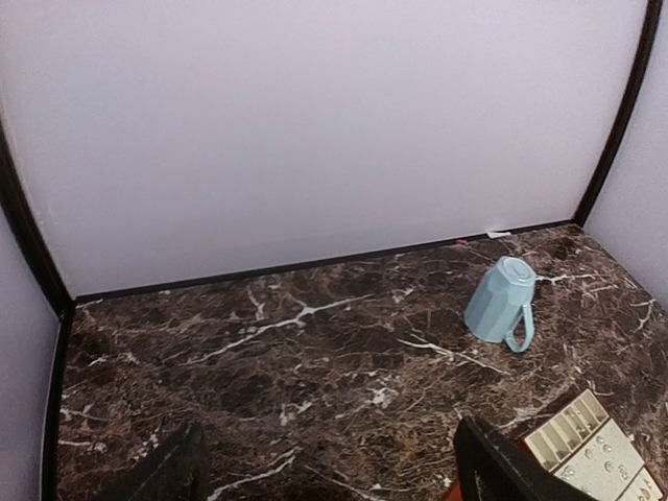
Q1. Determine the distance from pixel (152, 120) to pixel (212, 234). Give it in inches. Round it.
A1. 8 inches.

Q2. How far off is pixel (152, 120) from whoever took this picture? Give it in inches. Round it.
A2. 15 inches.

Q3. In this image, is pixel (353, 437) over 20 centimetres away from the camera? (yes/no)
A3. Yes.

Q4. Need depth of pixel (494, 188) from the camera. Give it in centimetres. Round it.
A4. 65 centimetres.

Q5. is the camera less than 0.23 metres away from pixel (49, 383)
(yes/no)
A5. No.

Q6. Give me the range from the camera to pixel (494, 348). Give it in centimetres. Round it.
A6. 47 centimetres.

